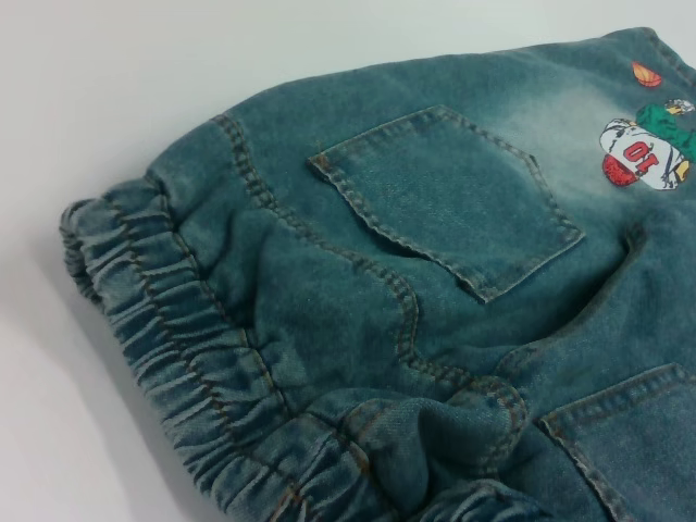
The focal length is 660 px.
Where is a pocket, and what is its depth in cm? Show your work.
Location: (445, 201)
Opposite edges: (362, 133), (551, 260)
Size in pixels = sqrt((551 - 362)**2 + (260 - 133)**2) = 228 px
Physical size ~ 11.7 cm
Distance = focal length * physical size / size in pixels = 660 * 11.7 / 228 = 33.9 cm
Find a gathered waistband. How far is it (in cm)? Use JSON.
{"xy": [163, 315], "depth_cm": 24.7}
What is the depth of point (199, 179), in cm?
27.6
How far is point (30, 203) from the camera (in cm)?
27.1
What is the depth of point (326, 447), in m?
0.23
